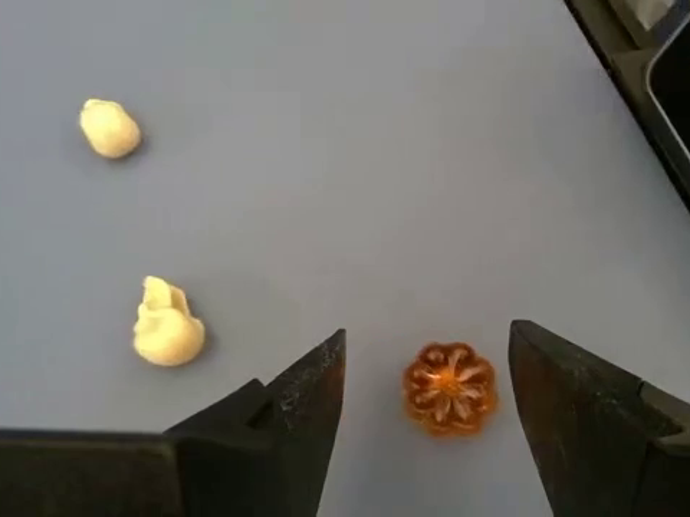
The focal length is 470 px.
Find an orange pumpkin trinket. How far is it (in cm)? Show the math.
Position in the image: (447, 382)
Edge pixels: (403, 389), (495, 389)
Span in the image = 495 − 403 = 92 px
True span ≈ 2.2 cm
Depth = focal length × true span / span in the image = 470 × 2.2 / 92 = 11.2 cm
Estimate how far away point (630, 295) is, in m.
0.128
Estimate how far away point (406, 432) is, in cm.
11.5
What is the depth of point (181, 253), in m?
0.135
